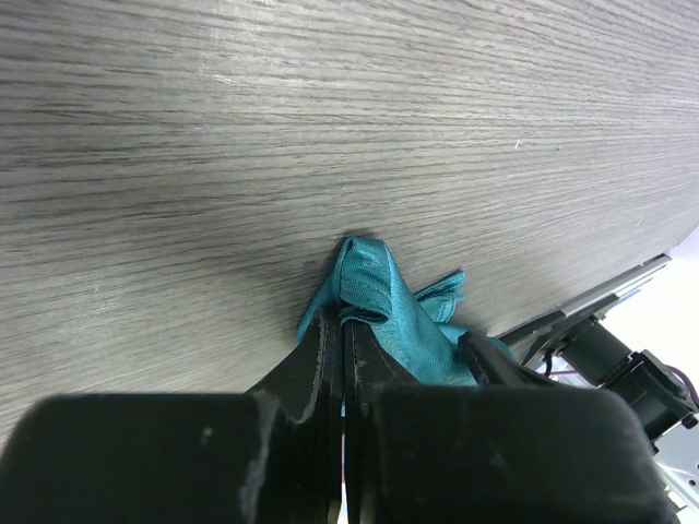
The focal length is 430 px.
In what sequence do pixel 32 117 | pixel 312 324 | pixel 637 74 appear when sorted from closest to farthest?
pixel 32 117, pixel 312 324, pixel 637 74

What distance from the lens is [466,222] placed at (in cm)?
17.8

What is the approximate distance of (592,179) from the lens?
0.756 feet

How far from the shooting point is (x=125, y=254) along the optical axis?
94mm

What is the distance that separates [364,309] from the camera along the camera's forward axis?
0.143 m

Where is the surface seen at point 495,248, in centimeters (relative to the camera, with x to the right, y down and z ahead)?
(7.3, -0.8, 21.7)

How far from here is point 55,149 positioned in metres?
0.071

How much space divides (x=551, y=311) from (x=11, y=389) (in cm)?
42.1

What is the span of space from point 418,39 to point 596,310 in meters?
0.526

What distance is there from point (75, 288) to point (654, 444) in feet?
1.747

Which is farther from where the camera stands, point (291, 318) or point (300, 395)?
point (291, 318)

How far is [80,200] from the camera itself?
3.14 inches

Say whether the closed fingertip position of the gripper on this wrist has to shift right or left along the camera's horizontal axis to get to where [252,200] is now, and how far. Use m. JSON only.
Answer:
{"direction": "left", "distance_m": 0.020}

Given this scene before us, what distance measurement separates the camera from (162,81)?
7.4 cm

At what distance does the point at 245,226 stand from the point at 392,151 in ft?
0.152

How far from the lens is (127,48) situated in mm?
68

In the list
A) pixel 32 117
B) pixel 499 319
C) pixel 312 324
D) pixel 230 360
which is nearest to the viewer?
pixel 32 117

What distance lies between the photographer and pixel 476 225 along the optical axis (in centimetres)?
18.6

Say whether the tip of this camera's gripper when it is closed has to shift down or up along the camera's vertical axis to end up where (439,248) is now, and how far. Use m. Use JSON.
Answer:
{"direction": "up", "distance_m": 0.025}

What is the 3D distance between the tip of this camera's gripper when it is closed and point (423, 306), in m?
0.067

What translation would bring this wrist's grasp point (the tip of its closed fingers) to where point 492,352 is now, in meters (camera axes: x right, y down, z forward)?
(0.064, 0.019, 0.033)

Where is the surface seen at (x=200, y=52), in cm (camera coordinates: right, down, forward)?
(-2.6, -3.7, 7.4)

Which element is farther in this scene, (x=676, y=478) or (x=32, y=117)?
(x=676, y=478)

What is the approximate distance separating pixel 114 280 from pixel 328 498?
6.6 cm

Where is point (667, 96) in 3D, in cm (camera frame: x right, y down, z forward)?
(15.8, -8.4, 21.2)

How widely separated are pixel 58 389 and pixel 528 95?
6.44 inches

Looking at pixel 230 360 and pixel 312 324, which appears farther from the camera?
pixel 230 360
